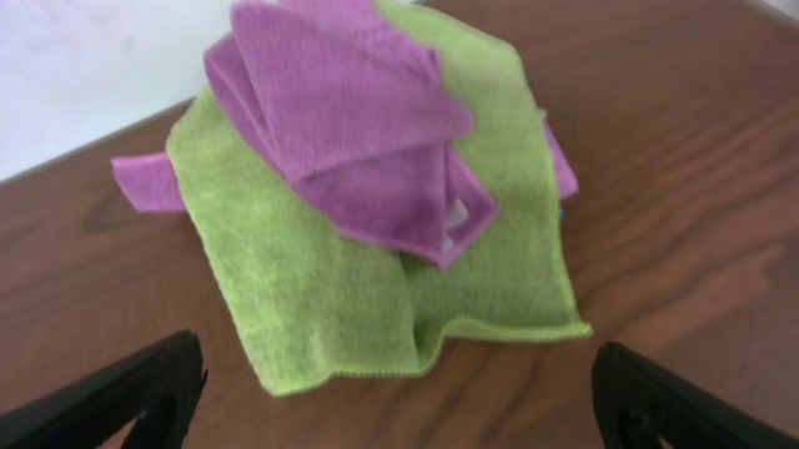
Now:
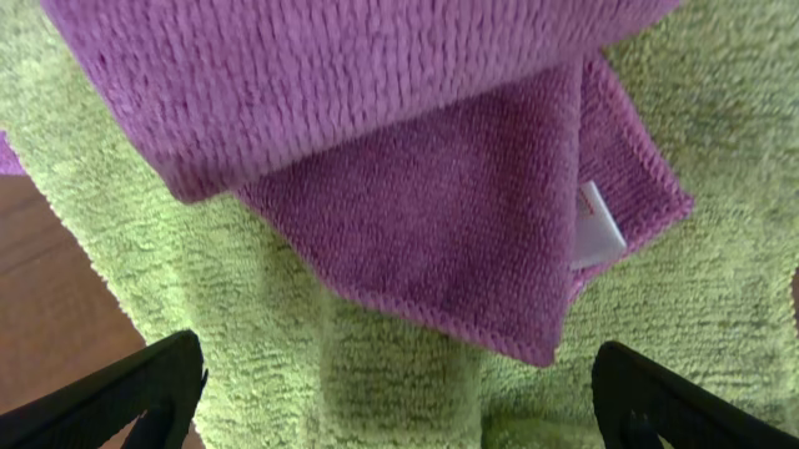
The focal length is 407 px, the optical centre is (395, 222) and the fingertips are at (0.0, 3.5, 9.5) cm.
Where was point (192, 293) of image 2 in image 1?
[261, 260]
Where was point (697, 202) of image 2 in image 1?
[506, 213]
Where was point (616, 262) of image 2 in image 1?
[476, 240]
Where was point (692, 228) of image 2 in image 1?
[509, 227]
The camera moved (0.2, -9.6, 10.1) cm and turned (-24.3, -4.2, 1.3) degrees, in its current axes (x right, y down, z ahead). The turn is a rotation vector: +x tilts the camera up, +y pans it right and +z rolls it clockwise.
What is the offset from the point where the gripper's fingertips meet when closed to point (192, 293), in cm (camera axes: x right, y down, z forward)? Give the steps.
Match in image 1: (261, 260)
Lens distortion: small
With the camera's turn undone = (261, 260) rotated by (24.3, 4.2, -1.3) degrees = (287, 86)
Disparity in y = 86 - 293 = -207 px
Pixels from centre = 86 - 222 = -136 px
Depth = (focal length × move down - pixels from centre × move ahead) / disparity = (407 × (-9.6) - (-136) × 10.1) / (-207) = (-3907.2 - (-1373.6)) / (-207) = -2533.6 / (-207) = 12.2 cm
Right of the camera = (x - centre x) × depth / focal length = (192 - 395) × 12.2 / 407 = -6.1 cm
Down from the camera = (y - centre y) × depth / focal length = (293 - 222) × 12.2 / 407 = 2.1 cm
From the fingertips = (right, down, depth) - fingertips = (-6.1, 2.1, 12.2) - (0.0, 3.5, 9.5) = (-6.1, -1.4, 2.7) cm
Is that point where the fingertips would close? no
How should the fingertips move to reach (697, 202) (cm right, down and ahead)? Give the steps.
Match in image 1: (506, 213)
Lens distortion: small
With the camera's turn undone = (506, 213) rotated by (24.3, 4.2, -1.3) degrees = (551, 21)
Disparity in y = 21 - 202 = -181 px
Pixels from centre = 21 - 222 = -201 px
Depth = (focal length × move down - pixels from centre × move ahead) / disparity = (407 × (-9.6) - (-201) × 10.1) / (-181) = (-3907.2 - (-2030.1)) / (-181) = -1877.1 / (-181) = 10.4 cm
Right of the camera = (x - centre x) × depth / focal length = (697 - 395) × 10.4 / 407 = 7.7 cm
Down from the camera = (y - centre y) × depth / focal length = (202 - 222) × 10.4 / 407 = -0.5 cm
From the fingertips = (right, down, depth) - fingertips = (7.7, -0.5, 10.4) - (0.0, 3.5, 9.5) = (7.7, -4.0, 0.9) cm
Is that point where the fingertips would close? no
